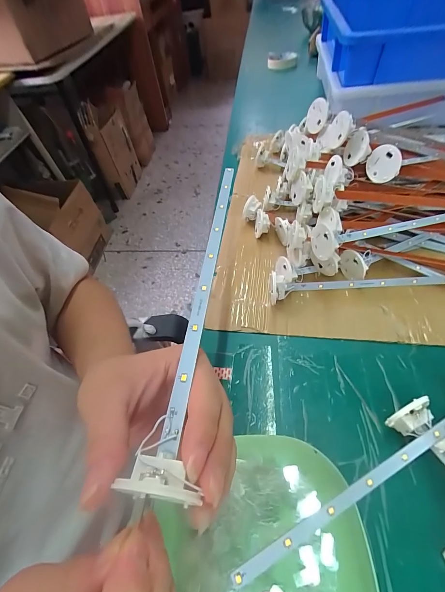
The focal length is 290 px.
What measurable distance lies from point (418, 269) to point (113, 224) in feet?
5.98

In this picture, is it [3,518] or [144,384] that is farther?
[3,518]

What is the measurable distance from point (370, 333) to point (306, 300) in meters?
0.08

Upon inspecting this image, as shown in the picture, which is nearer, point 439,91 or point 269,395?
point 269,395

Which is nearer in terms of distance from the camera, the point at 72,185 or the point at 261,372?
the point at 261,372

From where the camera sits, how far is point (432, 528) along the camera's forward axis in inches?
8.17

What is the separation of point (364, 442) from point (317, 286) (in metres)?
0.16

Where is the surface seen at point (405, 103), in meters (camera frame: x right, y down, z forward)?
(0.329, -0.347, 0.517)

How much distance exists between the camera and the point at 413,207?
1.159 ft

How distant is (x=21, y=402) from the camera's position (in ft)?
0.69

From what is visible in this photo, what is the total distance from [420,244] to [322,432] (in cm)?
26.8

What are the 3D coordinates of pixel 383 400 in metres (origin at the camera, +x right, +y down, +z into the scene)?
(0.149, 0.096, 0.264)

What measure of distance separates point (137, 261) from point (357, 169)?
4.607 ft

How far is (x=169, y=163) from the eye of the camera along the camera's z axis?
7.763 feet

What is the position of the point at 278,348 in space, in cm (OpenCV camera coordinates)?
(6.0, 5.6, 30.6)

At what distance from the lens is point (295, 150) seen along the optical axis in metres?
0.35

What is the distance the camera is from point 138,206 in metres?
2.00

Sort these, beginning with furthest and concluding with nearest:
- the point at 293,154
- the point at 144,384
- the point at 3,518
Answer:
the point at 293,154 > the point at 3,518 > the point at 144,384

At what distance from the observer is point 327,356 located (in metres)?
0.29

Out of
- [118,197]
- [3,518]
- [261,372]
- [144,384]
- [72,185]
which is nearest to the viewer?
[144,384]

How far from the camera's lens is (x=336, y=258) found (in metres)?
0.32

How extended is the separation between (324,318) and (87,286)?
28.0cm

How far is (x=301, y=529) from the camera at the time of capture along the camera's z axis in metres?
0.18
